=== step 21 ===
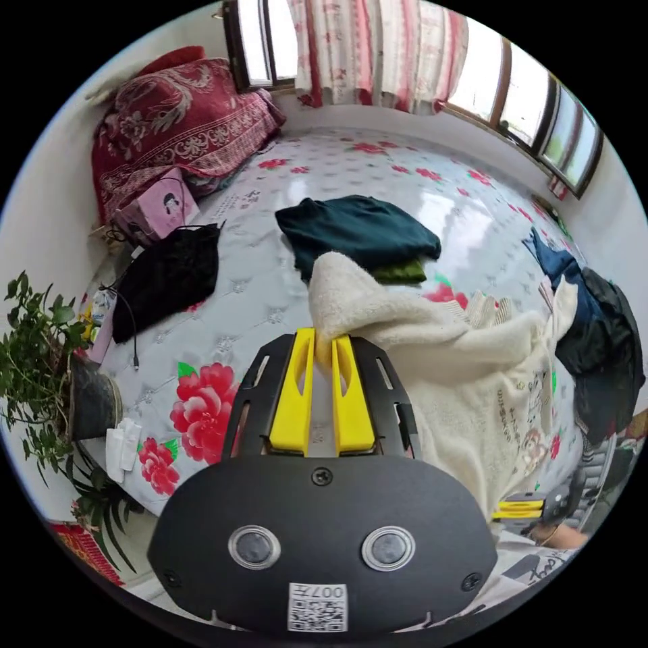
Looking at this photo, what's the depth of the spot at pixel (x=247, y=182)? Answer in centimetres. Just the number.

58.8

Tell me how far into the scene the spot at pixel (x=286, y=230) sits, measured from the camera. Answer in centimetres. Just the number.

40.6

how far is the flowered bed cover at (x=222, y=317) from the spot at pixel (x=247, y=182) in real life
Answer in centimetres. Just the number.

62.2

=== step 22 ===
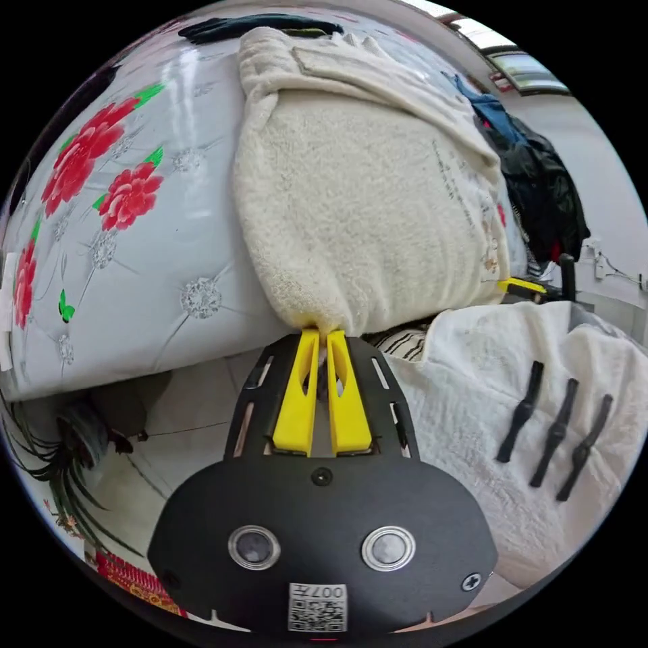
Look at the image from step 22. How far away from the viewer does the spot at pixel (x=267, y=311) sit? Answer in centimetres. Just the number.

13.3

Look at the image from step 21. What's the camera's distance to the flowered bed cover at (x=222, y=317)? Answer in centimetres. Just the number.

35.6

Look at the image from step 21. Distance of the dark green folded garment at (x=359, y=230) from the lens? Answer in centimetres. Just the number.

37.9

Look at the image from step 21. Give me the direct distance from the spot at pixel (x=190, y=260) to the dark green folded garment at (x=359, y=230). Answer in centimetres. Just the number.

38.8

